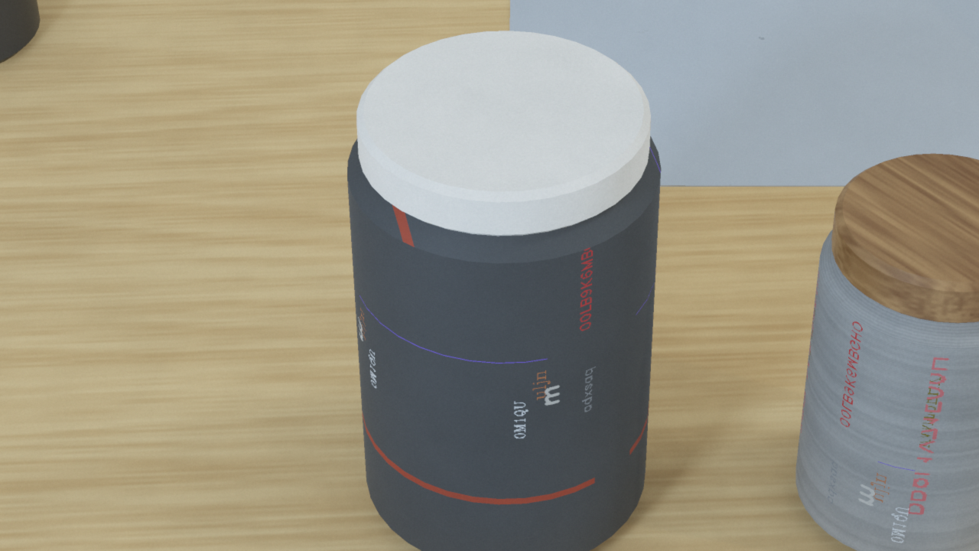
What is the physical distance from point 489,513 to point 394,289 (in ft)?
0.27

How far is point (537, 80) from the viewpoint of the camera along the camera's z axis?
0.61 metres

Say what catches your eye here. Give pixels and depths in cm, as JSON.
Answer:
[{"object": "jar", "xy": [504, 291], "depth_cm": 58.6}]

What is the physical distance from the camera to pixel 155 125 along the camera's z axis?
0.85 m

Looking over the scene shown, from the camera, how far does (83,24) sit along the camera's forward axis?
90.8cm

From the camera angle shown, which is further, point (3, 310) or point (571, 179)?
point (3, 310)

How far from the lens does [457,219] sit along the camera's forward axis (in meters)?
0.58

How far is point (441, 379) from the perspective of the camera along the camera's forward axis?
2.005 ft

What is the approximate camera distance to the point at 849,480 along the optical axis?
2.122ft

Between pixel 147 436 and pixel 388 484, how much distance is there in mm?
99

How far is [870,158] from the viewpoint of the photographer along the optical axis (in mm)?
828

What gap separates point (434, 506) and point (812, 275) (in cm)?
19.7

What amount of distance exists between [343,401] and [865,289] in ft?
0.65

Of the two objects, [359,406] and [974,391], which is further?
[359,406]

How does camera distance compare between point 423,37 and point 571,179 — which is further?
point 423,37

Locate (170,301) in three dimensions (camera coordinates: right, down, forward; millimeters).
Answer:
(-114, 9, 766)

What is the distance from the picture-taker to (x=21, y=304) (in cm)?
76.5

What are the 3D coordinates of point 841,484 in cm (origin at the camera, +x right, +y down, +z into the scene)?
(10.7, 6.3, 65.0)
